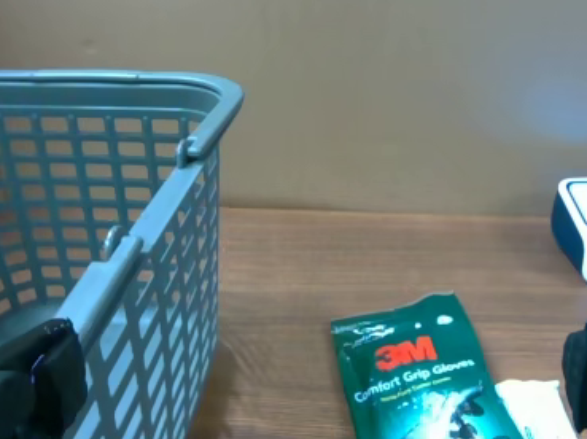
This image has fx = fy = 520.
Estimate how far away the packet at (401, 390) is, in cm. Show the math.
Actual span ≈ 12.6 cm
Edge pixels: (349, 403), (487, 369)
Span in pixels = √((487 - 349)² + (403 - 369)²) = 142 px
Distance = focal length × actual span / span in pixels = 520 × 12.6 / 142 = 46.1 cm
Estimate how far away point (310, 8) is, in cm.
66.5
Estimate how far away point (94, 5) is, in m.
0.684
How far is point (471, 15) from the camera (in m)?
0.655
